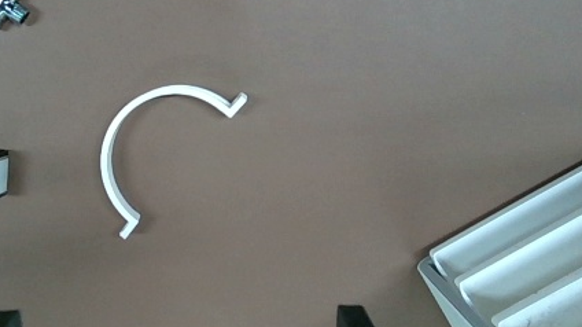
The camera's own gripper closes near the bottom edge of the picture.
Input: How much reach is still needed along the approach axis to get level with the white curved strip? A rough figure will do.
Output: 39cm
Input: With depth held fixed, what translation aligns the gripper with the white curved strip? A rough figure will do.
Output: left 3cm, up 6cm
